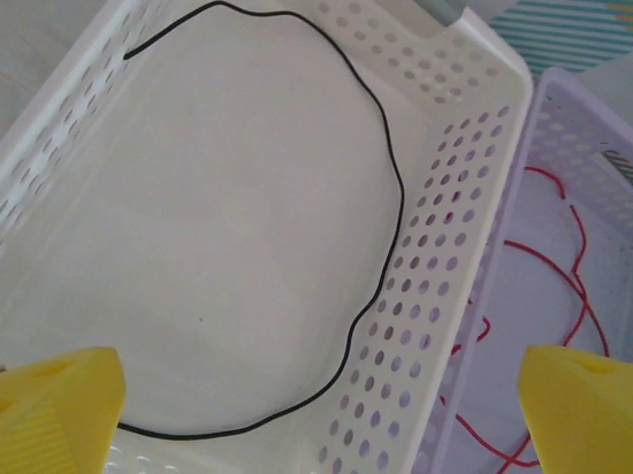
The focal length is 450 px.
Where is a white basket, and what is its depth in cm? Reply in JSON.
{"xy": [183, 208], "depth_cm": 25.2}
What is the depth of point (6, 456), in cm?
6.1
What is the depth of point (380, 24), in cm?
29.0
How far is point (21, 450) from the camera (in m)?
0.064
